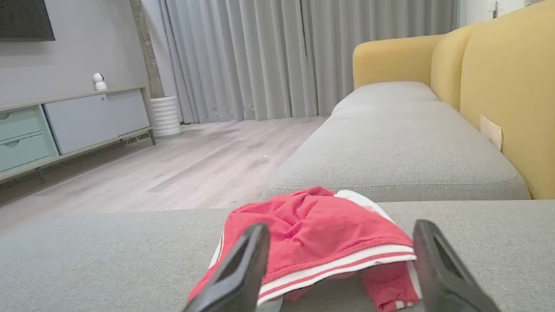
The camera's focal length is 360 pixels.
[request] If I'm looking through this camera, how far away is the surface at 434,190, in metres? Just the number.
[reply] 0.65
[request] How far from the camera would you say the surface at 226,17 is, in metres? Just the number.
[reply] 4.17
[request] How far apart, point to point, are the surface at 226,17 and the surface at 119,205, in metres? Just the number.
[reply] 2.86
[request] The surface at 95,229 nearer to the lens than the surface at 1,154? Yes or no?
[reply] yes
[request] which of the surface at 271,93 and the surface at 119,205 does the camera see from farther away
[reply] surface at 271,93
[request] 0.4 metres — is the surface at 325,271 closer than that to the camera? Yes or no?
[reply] yes
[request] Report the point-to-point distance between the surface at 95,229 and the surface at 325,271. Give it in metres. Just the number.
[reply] 0.43
